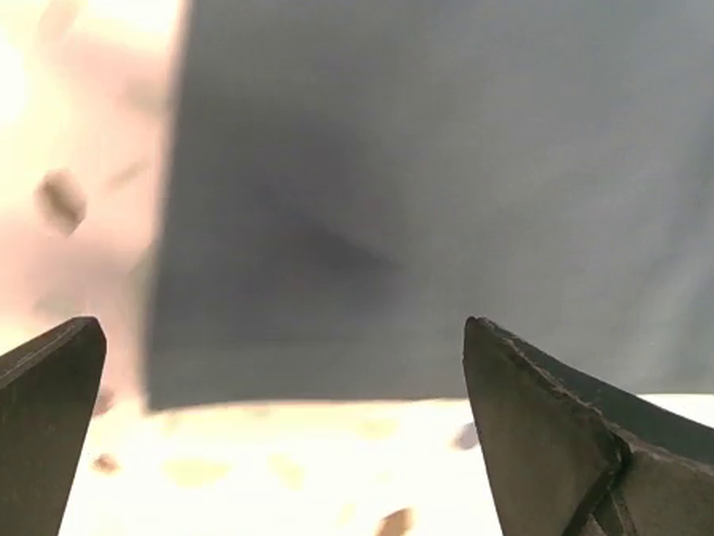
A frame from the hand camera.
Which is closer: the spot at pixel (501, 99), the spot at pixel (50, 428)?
the spot at pixel (50, 428)
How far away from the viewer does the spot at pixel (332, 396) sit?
189 mm
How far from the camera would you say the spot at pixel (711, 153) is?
182 mm
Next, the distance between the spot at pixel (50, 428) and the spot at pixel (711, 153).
184 mm
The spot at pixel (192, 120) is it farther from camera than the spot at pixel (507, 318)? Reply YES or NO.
NO
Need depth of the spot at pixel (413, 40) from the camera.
147 mm
